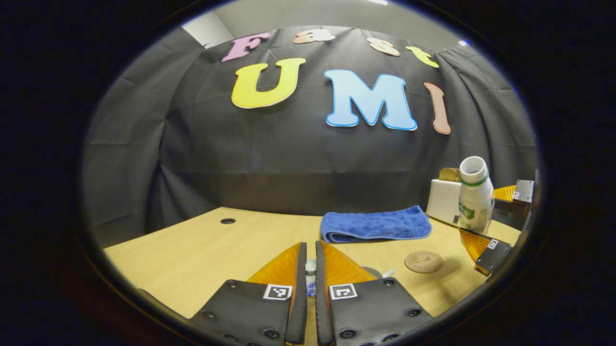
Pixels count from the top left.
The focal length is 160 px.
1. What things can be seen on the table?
A blue towel, a white bottle, a round tan disc and a white boxy object.
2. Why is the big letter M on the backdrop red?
The big letter M is not red; it is blue.
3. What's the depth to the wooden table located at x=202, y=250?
about 27.9 centimeters
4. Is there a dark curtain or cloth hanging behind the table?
Yes, there is.
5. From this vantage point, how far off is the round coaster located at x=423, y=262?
about 21.7 centimeters
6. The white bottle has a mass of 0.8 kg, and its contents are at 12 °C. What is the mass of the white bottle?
The white bottle has a mass of 0.8 kg.
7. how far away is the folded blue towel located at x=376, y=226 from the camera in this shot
about 40.9 centimeters
